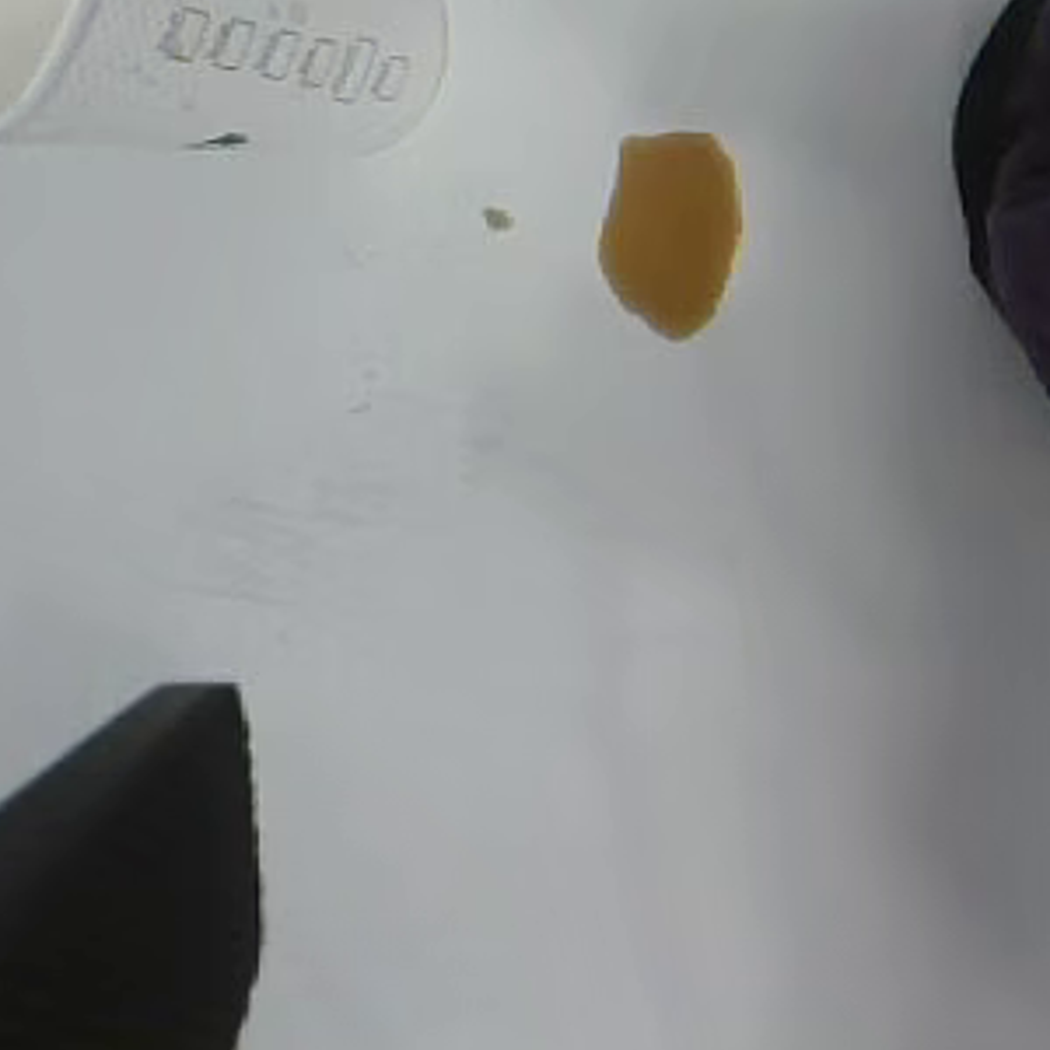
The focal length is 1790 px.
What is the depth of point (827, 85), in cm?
40.1
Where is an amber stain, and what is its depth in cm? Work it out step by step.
Location: (677, 201)
Opposite edges: (670, 134), (670, 337)
Size in the image = 337 − 134 = 203 px
Actual size ≈ 4.8 cm
Depth = focal length × actual size / size in the image = 1790 × 4.8 / 203 = 42.3 cm
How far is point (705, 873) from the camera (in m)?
0.39
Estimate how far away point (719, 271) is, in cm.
40.8
